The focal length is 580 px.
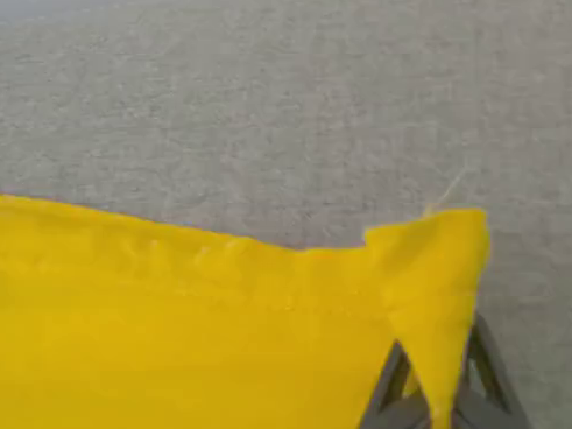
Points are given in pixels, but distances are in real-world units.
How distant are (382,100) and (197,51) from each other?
7.0cm

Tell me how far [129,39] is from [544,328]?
0.173 metres

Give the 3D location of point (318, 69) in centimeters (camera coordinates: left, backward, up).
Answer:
(-1.0, -18.4, 4.5)

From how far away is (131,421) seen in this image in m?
0.134

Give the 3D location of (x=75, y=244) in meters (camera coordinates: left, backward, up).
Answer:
(0.053, -0.167, -0.008)

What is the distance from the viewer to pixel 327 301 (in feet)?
0.440

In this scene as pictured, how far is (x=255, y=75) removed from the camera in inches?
7.48

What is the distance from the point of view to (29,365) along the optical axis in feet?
0.493

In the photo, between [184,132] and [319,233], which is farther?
[184,132]

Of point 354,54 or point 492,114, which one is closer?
point 492,114

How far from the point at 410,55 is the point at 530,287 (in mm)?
86

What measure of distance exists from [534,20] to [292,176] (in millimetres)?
90

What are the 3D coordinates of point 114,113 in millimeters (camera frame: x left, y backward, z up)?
(51, -198, 31)

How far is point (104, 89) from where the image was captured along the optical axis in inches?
8.16

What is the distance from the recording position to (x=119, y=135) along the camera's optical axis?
7.54 inches

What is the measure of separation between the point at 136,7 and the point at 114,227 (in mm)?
104

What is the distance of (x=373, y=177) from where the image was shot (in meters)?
0.152

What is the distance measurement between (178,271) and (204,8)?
0.112 meters

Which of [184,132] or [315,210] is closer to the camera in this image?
[315,210]

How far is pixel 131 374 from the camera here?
141 mm

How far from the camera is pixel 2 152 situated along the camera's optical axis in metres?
0.203
